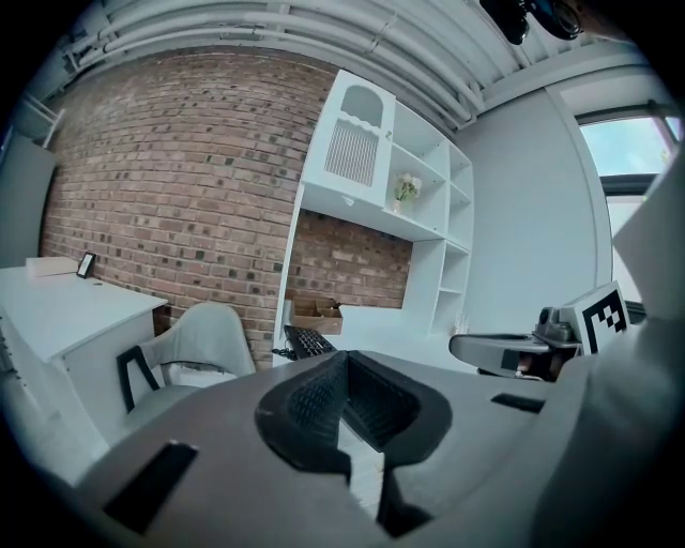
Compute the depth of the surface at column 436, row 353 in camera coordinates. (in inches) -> 22.0 inches
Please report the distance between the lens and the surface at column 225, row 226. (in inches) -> 25.6 inches
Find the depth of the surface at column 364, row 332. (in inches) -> 28.0 inches
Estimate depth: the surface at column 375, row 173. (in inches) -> 21.5 inches
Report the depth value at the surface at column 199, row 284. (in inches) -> 24.6 inches
